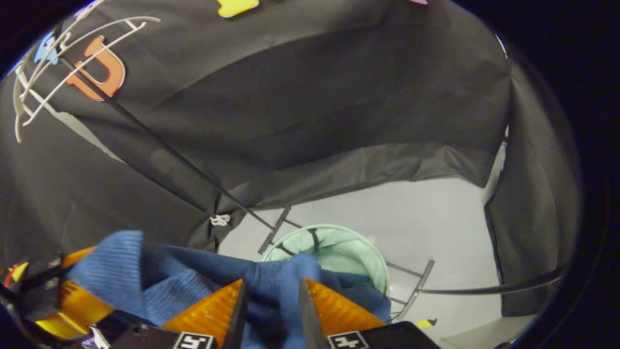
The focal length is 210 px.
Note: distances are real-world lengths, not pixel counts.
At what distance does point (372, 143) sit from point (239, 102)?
0.548m

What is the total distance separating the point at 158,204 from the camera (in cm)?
77.3

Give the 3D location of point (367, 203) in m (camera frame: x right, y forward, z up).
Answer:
(0.276, 0.940, -0.147)

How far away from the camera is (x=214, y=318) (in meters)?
0.072

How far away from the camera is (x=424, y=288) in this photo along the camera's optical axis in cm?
59.5

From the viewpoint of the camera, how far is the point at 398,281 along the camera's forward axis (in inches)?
26.57

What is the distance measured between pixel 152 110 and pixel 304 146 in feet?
1.976

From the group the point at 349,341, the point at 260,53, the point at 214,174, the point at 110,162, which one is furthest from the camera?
the point at 214,174

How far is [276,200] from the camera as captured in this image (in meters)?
1.086

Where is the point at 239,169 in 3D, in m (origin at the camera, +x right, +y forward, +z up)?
(-0.314, 0.884, 0.031)

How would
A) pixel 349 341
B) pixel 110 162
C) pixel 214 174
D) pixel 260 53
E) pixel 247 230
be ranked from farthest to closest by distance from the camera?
pixel 247 230, pixel 214 174, pixel 110 162, pixel 260 53, pixel 349 341

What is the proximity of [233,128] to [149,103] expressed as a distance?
0.331 metres

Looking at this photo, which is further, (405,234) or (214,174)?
(214,174)

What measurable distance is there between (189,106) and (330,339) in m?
0.725

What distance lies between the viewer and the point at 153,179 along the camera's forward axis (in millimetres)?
781

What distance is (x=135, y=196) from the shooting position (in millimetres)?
657

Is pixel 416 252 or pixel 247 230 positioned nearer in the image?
pixel 416 252

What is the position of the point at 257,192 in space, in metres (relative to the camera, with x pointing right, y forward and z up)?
(-0.277, 1.058, -0.107)

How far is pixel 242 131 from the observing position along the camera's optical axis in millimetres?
702

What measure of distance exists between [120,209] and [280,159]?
0.785m

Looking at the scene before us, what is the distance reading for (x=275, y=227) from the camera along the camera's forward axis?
3.610 ft

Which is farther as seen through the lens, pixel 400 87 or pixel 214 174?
pixel 214 174

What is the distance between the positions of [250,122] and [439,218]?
86.5cm
